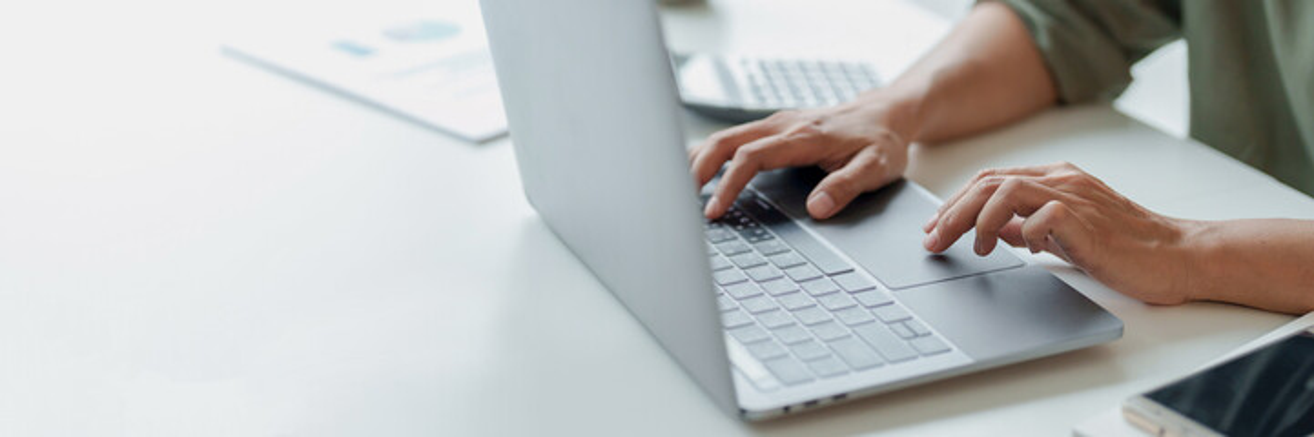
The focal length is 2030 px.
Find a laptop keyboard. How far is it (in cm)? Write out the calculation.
Position in the image: (804, 301)
Edges: (708, 237), (913, 361)
Size in the image = √((913 − 708)² + (361 − 237)²) = 240 px
Actual size ≈ 18.0 cm
Distance = focal length × actual size ÷ size in the image = 2030 × 18.0 ÷ 240 = 152.2 cm
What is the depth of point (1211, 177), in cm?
180.7
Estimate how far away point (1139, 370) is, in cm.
147.9
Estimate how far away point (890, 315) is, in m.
1.50
